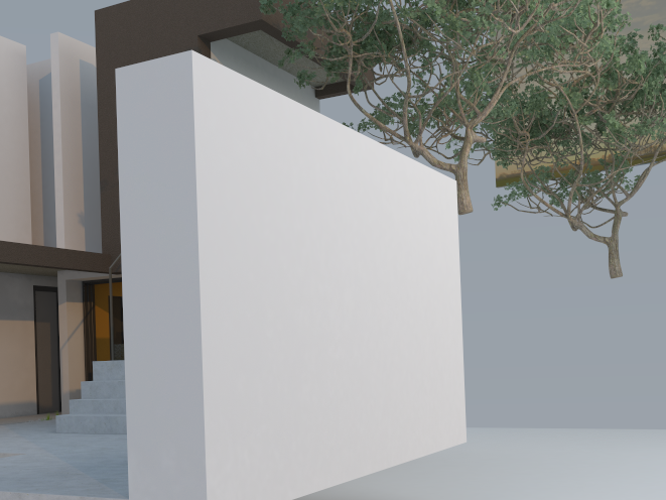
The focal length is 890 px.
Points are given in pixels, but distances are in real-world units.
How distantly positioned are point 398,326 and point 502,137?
10.5 meters

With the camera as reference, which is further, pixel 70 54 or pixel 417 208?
pixel 70 54

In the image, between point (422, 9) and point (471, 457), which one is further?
point (471, 457)

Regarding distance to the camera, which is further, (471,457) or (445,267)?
(471,457)

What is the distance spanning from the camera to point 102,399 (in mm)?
8916

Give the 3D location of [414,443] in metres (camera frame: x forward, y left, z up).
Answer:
(6.82, -0.63, -1.49)

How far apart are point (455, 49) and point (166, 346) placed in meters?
6.54

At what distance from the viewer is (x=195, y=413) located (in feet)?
14.1

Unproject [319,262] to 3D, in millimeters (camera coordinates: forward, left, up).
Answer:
(5589, 83, -81)

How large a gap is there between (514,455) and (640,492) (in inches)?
136

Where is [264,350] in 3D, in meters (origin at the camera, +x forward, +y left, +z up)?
(4.87, 0.38, -0.55)

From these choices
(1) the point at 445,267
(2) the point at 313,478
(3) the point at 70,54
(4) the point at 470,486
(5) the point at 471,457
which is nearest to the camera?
(2) the point at 313,478

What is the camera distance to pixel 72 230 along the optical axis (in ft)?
43.9

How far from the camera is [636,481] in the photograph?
9.61 metres

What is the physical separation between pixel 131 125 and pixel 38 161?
10.8 m

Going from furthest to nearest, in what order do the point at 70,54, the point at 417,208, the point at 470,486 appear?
the point at 70,54 → the point at 470,486 → the point at 417,208

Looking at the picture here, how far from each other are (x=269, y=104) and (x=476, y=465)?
740cm

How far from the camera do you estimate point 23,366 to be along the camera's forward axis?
13260 mm

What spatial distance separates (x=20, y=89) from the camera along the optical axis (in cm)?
1386

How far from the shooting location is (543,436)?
1468 cm

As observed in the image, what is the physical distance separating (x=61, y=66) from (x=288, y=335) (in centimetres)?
985

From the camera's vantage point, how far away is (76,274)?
1307 cm

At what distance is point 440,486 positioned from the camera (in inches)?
376
